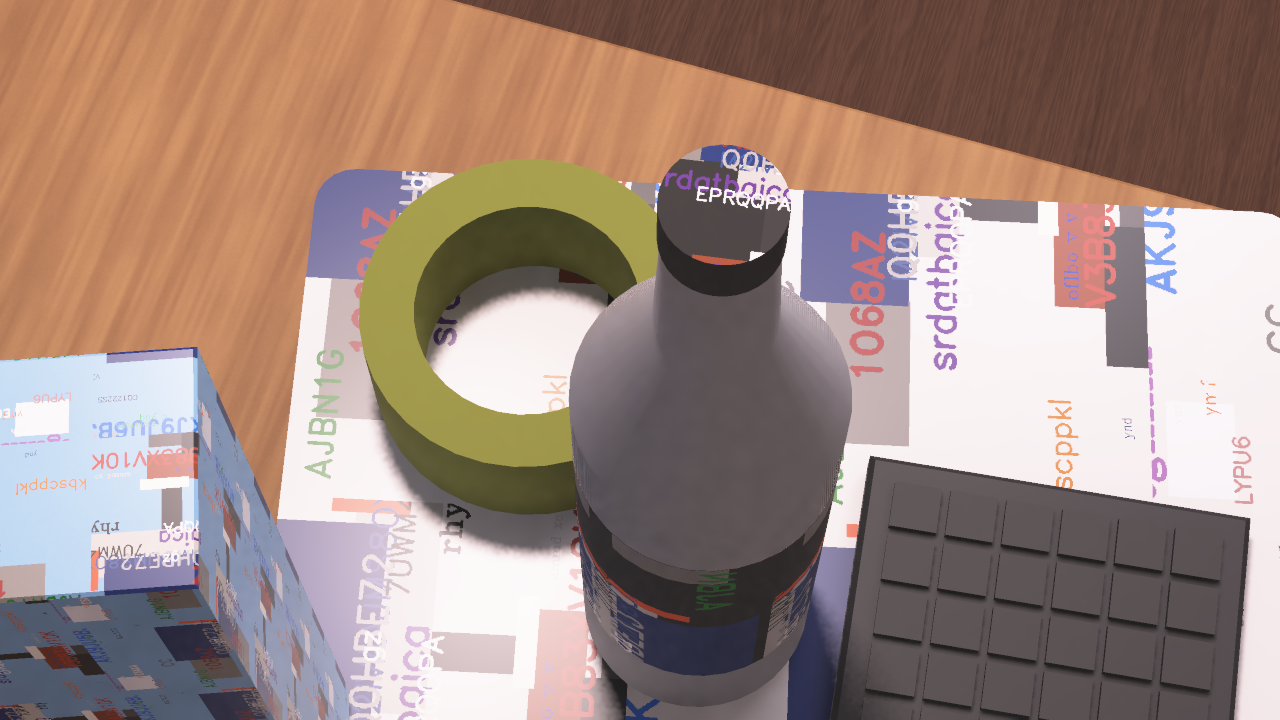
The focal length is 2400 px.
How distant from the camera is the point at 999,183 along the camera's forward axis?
87.4 centimetres

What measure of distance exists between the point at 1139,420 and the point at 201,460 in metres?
0.41

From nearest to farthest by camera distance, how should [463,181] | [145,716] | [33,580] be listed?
[33,580], [145,716], [463,181]

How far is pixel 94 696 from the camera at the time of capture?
579 mm

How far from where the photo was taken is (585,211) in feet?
2.68

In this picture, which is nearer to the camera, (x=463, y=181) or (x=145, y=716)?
(x=145, y=716)

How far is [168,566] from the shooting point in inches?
20.01

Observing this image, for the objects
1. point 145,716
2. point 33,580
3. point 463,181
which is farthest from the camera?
point 463,181

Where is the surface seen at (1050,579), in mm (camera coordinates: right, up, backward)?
(137, -73, -801)

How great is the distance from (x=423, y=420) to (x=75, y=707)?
8.71 inches

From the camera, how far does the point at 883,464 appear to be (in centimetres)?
81.7

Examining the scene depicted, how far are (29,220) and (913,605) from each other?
0.35 m

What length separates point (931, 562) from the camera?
0.80 metres

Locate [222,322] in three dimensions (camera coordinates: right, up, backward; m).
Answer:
(-0.149, 0.013, -0.854)

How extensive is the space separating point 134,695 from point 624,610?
0.18 m

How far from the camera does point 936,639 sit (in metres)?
0.79

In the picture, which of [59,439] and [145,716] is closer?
[59,439]

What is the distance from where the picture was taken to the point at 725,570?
2.169 feet

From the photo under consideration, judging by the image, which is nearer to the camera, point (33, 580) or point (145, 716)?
point (33, 580)

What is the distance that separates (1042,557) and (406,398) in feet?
0.72

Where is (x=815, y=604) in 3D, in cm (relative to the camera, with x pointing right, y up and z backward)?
(5.9, -8.3, -81.3)

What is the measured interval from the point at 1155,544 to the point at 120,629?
0.40m

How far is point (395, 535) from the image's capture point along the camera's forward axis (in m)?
0.82
